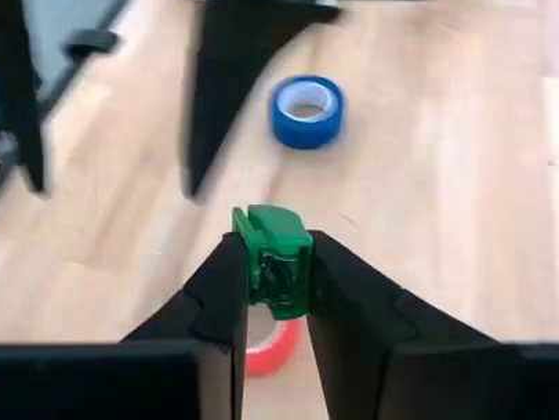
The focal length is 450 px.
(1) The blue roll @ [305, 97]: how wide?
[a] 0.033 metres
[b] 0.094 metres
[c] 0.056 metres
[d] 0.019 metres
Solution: [c]
